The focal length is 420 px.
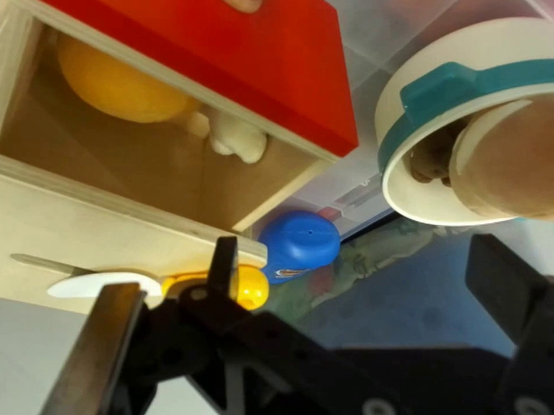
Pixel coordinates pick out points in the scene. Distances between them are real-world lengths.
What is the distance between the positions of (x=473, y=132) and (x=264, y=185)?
10.2 cm

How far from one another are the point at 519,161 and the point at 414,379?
0.12 m

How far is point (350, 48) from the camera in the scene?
0.24 m

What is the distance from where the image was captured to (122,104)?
16.9 centimetres

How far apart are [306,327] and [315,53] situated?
464 millimetres

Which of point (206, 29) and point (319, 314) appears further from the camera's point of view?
point (319, 314)

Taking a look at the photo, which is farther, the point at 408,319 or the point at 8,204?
the point at 408,319

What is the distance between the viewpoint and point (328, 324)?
21.33 inches

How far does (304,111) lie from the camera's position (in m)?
0.15

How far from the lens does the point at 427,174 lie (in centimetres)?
28.2

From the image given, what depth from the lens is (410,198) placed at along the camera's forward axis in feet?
0.92

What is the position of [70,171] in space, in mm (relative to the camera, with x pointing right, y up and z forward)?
(-103, 18, 211)

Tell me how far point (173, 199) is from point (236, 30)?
119 millimetres

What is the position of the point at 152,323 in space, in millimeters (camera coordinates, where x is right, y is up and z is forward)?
(-32, -30, 110)

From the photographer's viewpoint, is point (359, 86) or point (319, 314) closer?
point (359, 86)

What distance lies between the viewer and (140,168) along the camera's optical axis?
0.24 metres

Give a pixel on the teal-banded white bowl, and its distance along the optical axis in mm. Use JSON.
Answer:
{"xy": [487, 55], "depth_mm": 202}

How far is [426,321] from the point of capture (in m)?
0.44
